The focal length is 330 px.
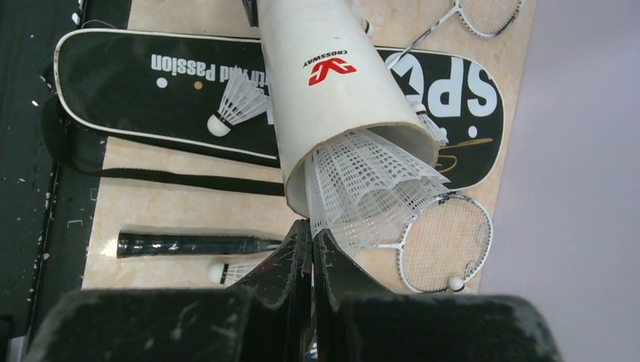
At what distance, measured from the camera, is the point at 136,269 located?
0.385 meters

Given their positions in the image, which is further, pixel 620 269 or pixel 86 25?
pixel 620 269

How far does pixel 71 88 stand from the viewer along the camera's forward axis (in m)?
0.318

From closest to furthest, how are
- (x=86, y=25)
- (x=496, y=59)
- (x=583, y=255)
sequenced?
(x=86, y=25) < (x=583, y=255) < (x=496, y=59)

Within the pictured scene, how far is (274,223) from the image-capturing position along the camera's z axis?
0.460 meters

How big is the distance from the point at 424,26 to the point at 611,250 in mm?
472

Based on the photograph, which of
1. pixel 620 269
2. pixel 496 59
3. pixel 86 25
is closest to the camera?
pixel 86 25

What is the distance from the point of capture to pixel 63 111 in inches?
12.90

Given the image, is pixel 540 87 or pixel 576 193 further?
pixel 540 87

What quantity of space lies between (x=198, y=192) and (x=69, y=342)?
0.399 m

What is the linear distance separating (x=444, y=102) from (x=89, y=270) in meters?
0.571

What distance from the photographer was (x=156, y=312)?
0.106ft

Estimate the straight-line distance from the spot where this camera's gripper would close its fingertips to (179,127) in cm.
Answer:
28.7

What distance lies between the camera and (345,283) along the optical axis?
80mm

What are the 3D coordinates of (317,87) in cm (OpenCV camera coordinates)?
(-0.1, -4.0, 13.6)

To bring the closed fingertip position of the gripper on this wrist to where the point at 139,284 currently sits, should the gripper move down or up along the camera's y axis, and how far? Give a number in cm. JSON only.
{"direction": "down", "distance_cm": 10.1}

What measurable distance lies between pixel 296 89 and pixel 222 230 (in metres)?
0.325

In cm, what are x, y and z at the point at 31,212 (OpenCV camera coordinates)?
(-29.7, 3.0, 33.1)

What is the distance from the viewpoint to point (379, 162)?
0.138 metres

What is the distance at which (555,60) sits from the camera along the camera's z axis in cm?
63.3

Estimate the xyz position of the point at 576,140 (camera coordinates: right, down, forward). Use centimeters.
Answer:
(46.2, -7.7, 58.0)

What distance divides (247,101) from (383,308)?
36.1cm

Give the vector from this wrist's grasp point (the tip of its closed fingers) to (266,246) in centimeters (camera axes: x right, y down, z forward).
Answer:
(-6.8, 6.3, 28.7)

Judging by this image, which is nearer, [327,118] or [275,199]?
[327,118]

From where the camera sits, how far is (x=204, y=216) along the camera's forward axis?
0.415 metres

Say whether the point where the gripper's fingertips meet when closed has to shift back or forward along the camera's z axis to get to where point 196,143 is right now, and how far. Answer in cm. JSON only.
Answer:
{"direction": "forward", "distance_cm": 23.5}

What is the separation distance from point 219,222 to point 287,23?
311 mm
